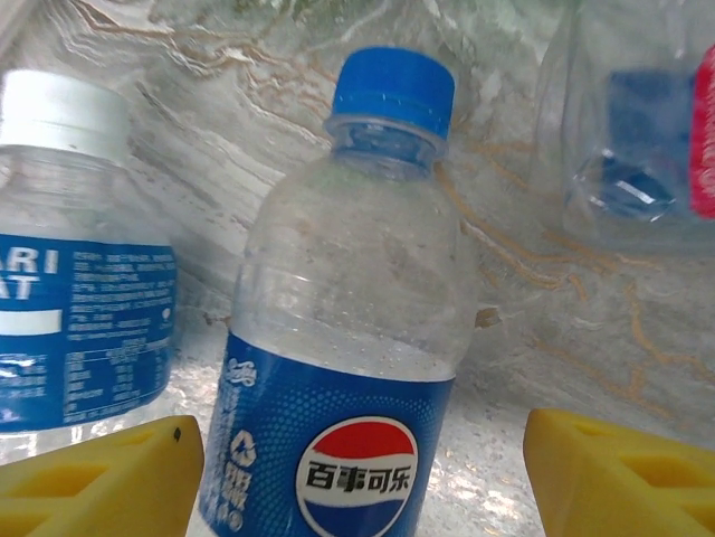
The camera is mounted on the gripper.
Operator: How far is the blue label @ (67, 269) from where the picture was taken?
A: 1 inch
B: 4 inches
C: 2 inches
Robot: B
Operator: Which is closer to where the photo was taken from, pixel (78, 66) or pixel (392, 144)?
A: pixel (78, 66)
B: pixel (392, 144)
Robot: B
Operator: Estimate the camera's range to pixel (180, 132).
A: 10 inches
B: 6 inches
C: 15 inches
Robot: B
Operator: Is pixel (183, 373) in front of pixel (579, 172), as seen from the camera?
A: Yes
B: No
Robot: B
